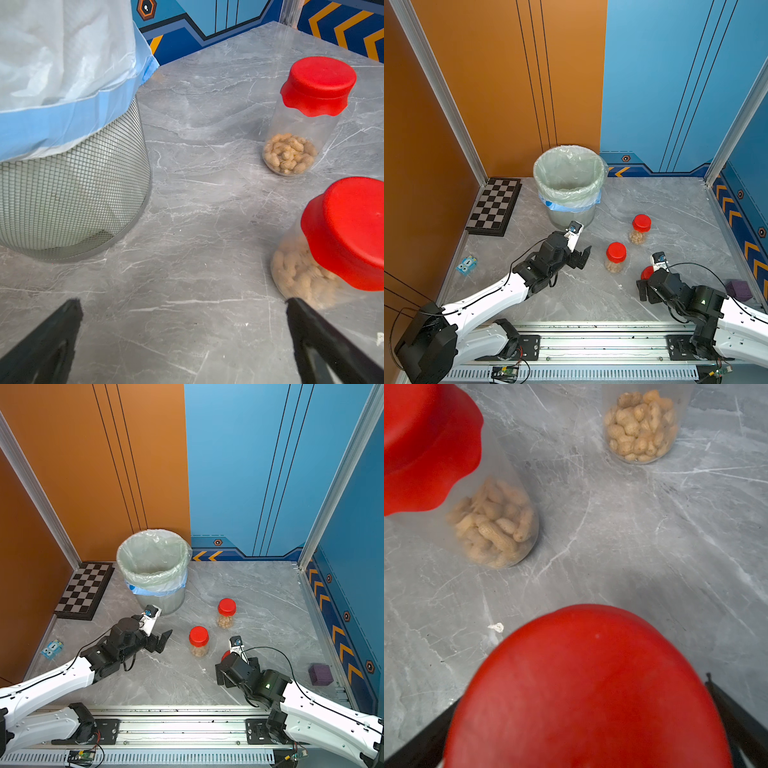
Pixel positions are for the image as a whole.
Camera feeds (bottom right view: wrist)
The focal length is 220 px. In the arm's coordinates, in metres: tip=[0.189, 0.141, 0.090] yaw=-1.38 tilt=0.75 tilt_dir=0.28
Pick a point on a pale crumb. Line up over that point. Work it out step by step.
Pale crumb: pixel (497, 627)
Going straight down, the gripper lands at: (603, 669)
Offset right in the picture ≈ -0.093 m
Offset up in the picture ≈ 0.030 m
Picture right, in the arm's axes = (cos(yaw), sin(yaw)) = (cos(-1.38), sin(-1.38)) = (0.190, -0.982)
Picture up, in the arm's axes = (-sin(yaw), cos(yaw)) = (0.982, 0.190)
Move = offset right × picture right + offset up × picture up = -0.093 × (0.190, -0.982) + 0.030 × (0.982, 0.190) = (0.012, 0.097) m
New position = tip + move = (0.189, 0.141) + (0.012, 0.097) = (0.201, 0.238) m
Length of the move = √(0.012² + 0.097²) = 0.098 m
Lined up already (within 0.02 m)? 0.098 ≥ 0.02, so no
